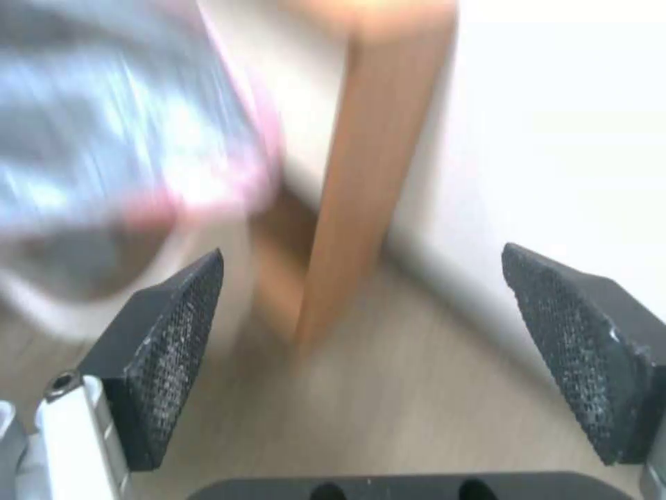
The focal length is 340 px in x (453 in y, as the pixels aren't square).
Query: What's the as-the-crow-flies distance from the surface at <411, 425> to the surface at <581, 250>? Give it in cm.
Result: 38.6
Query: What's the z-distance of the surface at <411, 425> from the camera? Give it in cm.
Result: 66.8
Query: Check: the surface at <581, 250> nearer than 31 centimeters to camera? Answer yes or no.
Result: no
